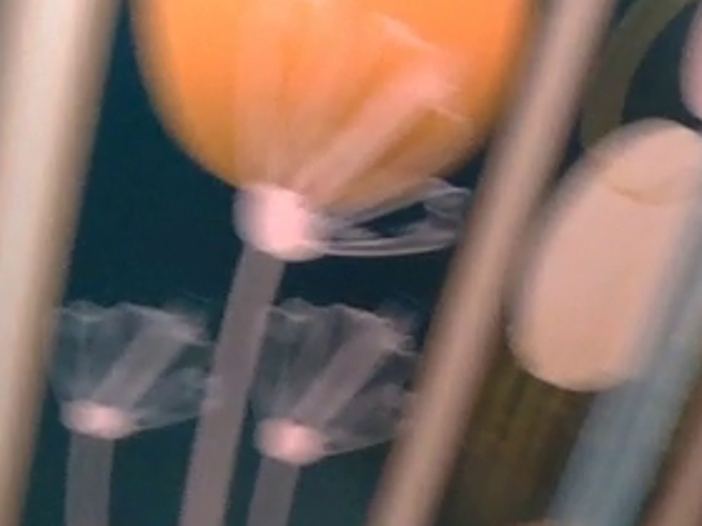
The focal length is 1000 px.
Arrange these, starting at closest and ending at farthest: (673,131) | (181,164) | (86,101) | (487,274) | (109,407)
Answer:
(86,101), (181,164), (109,407), (487,274), (673,131)

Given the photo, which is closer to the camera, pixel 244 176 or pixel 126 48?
pixel 126 48

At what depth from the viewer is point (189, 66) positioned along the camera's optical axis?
21.69 inches

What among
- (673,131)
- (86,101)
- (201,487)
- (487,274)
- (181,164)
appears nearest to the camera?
(86,101)

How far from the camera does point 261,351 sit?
2.157 ft

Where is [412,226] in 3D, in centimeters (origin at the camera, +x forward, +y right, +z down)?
(68.7, 4.3, -2.5)

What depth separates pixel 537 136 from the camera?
28.36 inches

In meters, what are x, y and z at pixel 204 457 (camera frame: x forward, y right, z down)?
(0.667, -0.095, 0.129)

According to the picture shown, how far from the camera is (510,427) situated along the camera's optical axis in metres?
0.85

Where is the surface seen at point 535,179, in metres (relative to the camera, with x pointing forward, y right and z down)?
(0.738, 0.138, -0.063)

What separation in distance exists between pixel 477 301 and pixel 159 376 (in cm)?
25.6

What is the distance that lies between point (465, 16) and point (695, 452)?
1.628ft

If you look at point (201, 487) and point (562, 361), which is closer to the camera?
point (201, 487)

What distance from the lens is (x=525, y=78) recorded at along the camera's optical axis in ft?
2.26

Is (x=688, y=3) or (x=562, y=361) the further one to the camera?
(x=562, y=361)

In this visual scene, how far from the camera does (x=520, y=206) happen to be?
0.74 metres

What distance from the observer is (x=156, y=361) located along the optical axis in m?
0.62

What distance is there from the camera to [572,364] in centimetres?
86.7

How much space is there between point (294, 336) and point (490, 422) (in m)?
0.24

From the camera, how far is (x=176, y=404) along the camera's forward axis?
0.64 metres

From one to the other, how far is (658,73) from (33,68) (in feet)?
1.55

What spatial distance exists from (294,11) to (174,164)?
10.7 cm

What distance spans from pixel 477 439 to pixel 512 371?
0.07 metres
